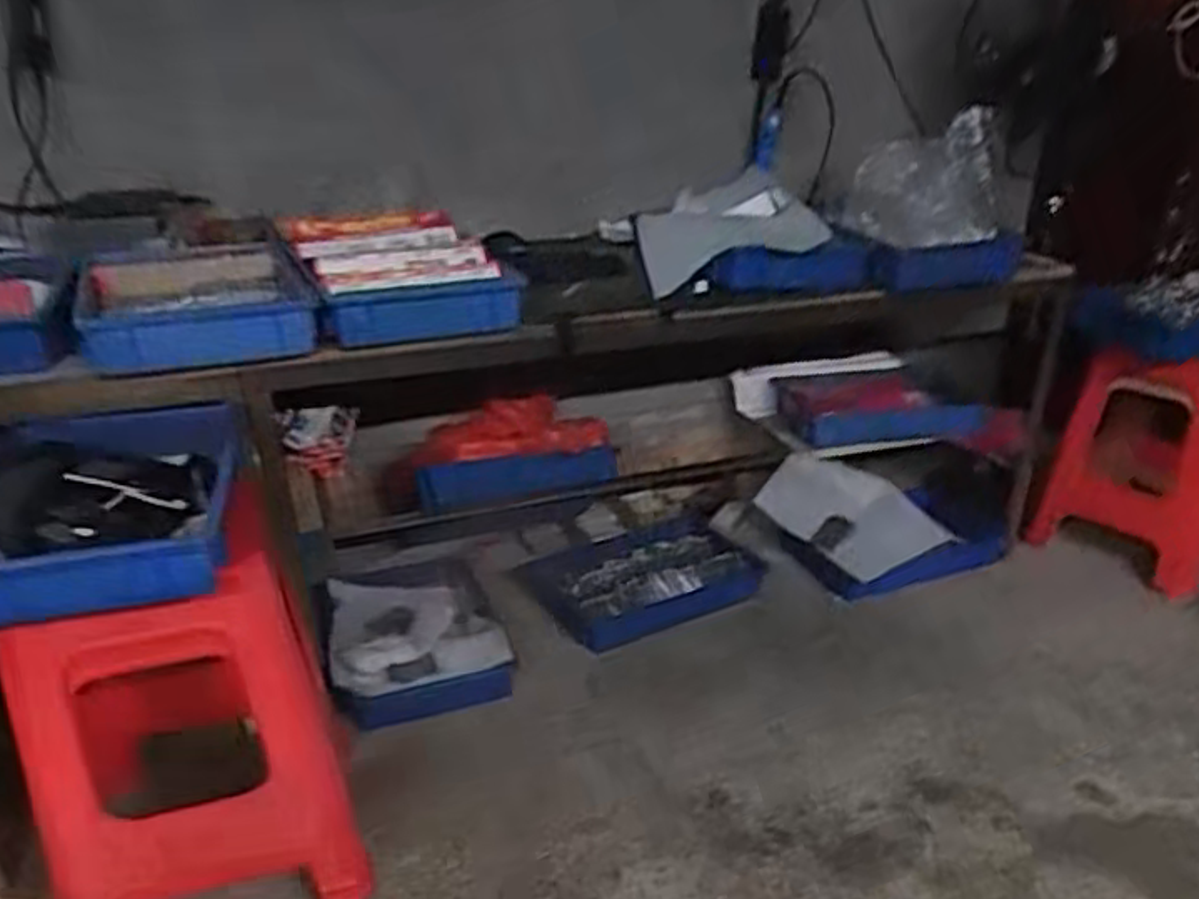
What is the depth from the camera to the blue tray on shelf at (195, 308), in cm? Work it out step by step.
Edges: (73, 319), (316, 297)
Real span across the view ≈ 32.4 cm
Span in the image = √((316 - 73)² + (319 - 297)²) = 244 px
Focal length ≈ 950 px
Distance from the camera = focal length · real span / span in the image = 950 · 32.4 / 244 = 126.1 cm
